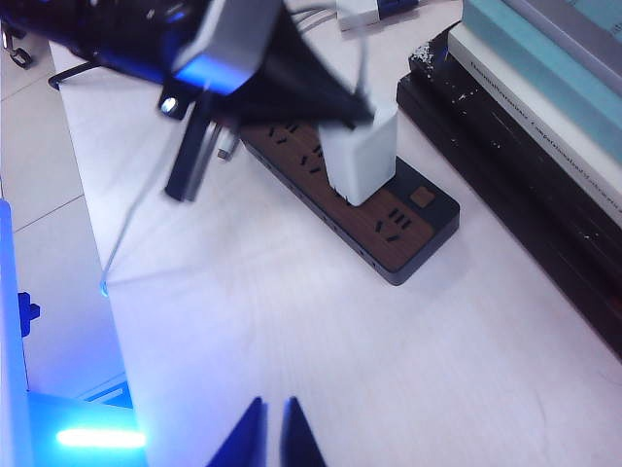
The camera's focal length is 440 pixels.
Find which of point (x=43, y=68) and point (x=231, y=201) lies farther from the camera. Point (x=43, y=68).
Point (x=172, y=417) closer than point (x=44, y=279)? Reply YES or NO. YES.
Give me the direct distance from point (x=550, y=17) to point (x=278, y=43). Approximately 0.16m.
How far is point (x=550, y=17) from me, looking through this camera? Approximately 0.26m.
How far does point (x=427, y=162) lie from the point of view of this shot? Approximately 0.36m.
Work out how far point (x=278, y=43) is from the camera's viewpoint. Approximately 0.24m.
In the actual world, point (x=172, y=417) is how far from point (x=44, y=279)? Approximately 1.34m.
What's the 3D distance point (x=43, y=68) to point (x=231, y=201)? Approximately 1.88m.
